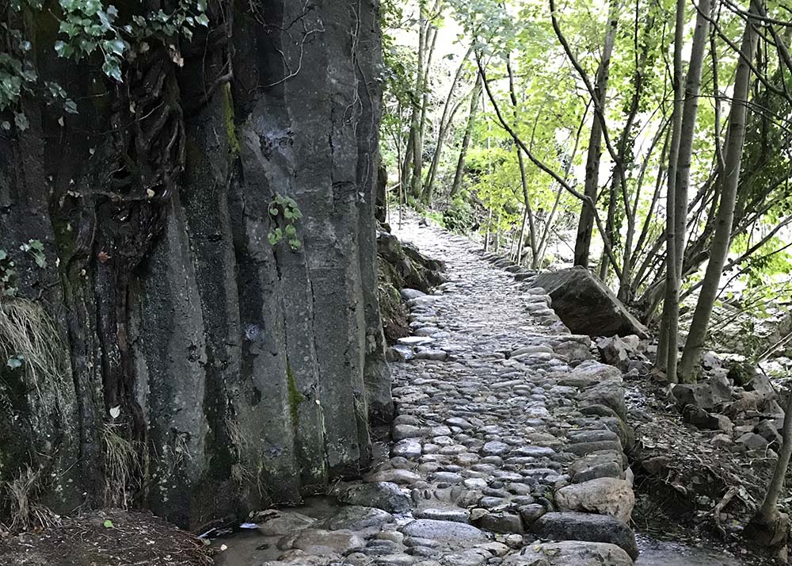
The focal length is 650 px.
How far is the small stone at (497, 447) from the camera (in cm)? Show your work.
Edges: (482, 447), (509, 448)
Physical span ≈ 19.6 cm
Span in pixels = √((509 - 482)² + (448 - 447)²) = 27 px
Distance from the camera = focal length × physical span / span in pixels = 650 × 19.6 / 27 = 471.9 cm
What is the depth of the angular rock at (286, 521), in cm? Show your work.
Edges: (257, 516), (316, 520)
Physical span ≈ 33.4 cm
Span in pixels = √((316 - 257)² + (520 - 516)²) = 59 px
Distance from the camera = focal length × physical span / span in pixels = 650 × 33.4 / 59 = 368.0 cm
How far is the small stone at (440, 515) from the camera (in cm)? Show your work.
Edges: (413, 511), (469, 516)
Physical span ≈ 32.8 cm
Span in pixels = √((469 - 413)² + (516 - 511)²) = 56 px
Distance from the camera = focal length × physical span / span in pixels = 650 × 32.8 / 56 = 380.7 cm
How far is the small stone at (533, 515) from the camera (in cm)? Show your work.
Edges: (521, 519), (545, 508)
Physical span ≈ 15.4 cm
Span in pixels = √((545 - 521)² + (519 - 508)²) = 26 px
Distance from the camera = focal length × physical span / span in pixels = 650 × 15.4 / 26 = 385.0 cm
